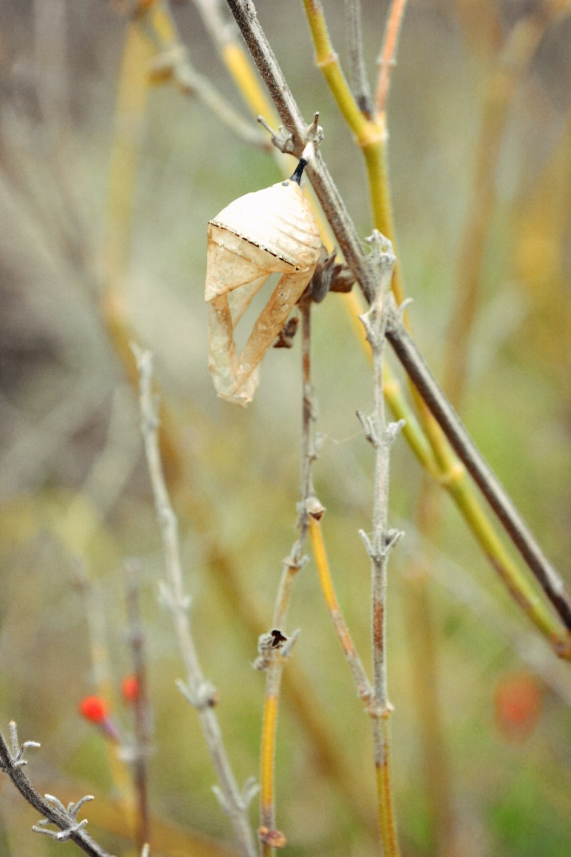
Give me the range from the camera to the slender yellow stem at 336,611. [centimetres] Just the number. 12.6
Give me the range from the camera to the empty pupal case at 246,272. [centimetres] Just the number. 11.5
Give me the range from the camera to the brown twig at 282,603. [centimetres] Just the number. 12.5
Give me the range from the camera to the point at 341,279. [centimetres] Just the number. 12.2
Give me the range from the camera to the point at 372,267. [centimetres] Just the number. 12.2
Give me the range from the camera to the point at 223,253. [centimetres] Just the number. 11.5
